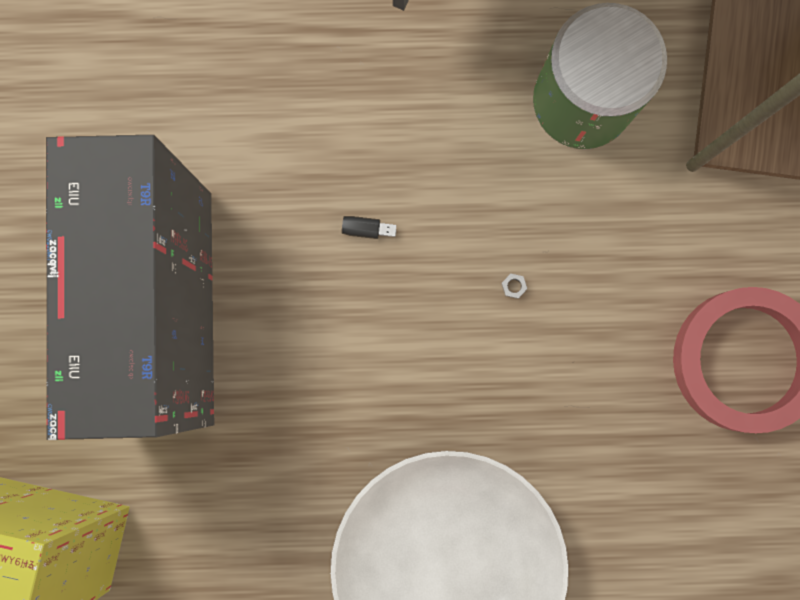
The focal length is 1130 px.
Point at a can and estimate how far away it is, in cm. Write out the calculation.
Pixel: (599, 75)
Edge pixels: (549, 52), (648, 101)
Apparent size = sqrt((648 - 549)^2 + (101 - 52)^2) = 110 px
Physical size ≈ 7.1 cm
Distance from the camera = focal length * physical size / apparent size = 1130 * 7.1 / 110 = 72.9 cm
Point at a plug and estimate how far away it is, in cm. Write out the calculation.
Pixel: (366, 227)
Edge pixels: (342, 224), (395, 231)
Apparent size = sqrt((395 - 342)^2 + (231 - 224)^2) = 53 px
Physical size ≈ 3.9 cm
Distance from the camera = focal length * physical size / apparent size = 1130 * 3.9 / 53 = 83.2 cm
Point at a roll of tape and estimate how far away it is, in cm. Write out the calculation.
Pixel: (692, 364)
Edge pixels: (736, 289), (736, 430)
Apparent size = 430 - 289 = 141 px
Physical size ≈ 9.9 cm
Distance from the camera = focal length * physical size / apparent size = 1130 * 9.9 / 141 = 79.3 cm
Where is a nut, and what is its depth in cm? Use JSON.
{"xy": [519, 280], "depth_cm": 81.2}
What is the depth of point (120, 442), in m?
0.81
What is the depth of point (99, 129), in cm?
82.8
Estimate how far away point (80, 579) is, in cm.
71.0
